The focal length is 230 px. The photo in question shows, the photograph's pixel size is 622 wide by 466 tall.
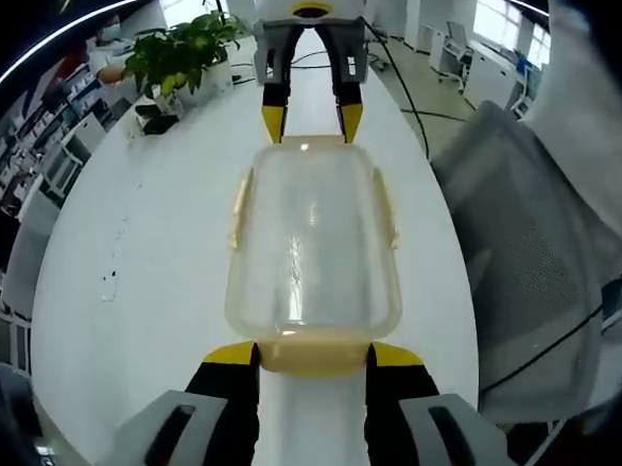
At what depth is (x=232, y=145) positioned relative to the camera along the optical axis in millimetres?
415

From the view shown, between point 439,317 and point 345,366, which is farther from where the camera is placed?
point 439,317

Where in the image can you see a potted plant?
(179,47)

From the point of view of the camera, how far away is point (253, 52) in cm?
82.7

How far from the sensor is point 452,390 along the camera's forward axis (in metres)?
0.184

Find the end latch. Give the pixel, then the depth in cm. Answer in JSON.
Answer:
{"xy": [313, 356], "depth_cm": 10.8}

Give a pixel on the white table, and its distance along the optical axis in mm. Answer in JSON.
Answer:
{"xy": [136, 254], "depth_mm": 311}

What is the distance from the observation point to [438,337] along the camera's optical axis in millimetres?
222

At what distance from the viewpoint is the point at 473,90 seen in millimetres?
1683

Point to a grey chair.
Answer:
(529, 244)

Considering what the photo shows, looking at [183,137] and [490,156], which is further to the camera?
[183,137]

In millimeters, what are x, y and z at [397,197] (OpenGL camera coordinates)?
(132, 54, -324)

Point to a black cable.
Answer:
(403, 84)

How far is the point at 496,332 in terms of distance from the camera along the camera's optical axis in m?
0.208

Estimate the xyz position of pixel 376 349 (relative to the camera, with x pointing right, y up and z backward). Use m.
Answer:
(0.032, -0.056, -0.095)

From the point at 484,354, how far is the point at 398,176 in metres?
0.313

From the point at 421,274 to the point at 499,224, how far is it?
140 millimetres

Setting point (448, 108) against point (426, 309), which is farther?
point (448, 108)

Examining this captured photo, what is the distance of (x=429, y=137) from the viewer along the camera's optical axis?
1562 mm

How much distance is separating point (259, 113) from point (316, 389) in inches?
21.55

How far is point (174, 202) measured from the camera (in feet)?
1.174

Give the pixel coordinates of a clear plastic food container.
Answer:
(313,238)

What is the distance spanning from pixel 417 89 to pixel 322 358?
283.4 cm
